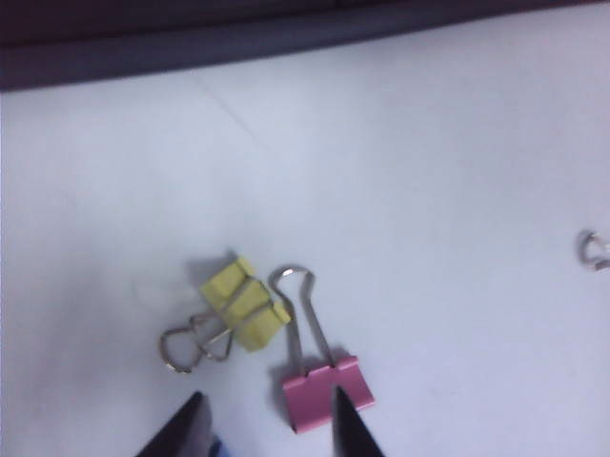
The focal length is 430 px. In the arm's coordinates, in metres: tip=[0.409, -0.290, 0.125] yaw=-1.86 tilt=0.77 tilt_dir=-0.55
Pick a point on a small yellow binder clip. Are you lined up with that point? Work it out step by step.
Small yellow binder clip: pixel (253, 318)
Spot straight below the gripper: (251, 383)
Gap right in the picture ≈ -0.001 m
Gap up in the picture ≈ 0.018 m
Picture right, in the arm's axes = (cos(yaw), sin(yaw)) = (cos(-1.86), sin(-1.86)) = (-0.285, -0.958)
Picture up, in the arm's axes = (-sin(yaw), cos(yaw)) = (0.958, -0.285)
Move = gap right * picture right + gap up * picture up = -0.001 * (-0.285, -0.958) + 0.018 * (0.958, -0.285) = (0.018, -0.004) m
Target = tip + move = (0.409, -0.290) + (0.018, -0.004) = (0.427, -0.294) m
Distance to move = sqrt(0.018^2 + (-0.004)^2) = 0.018 m
Lined up (within 0.02 m)? 0.018 < 0.02, so yes
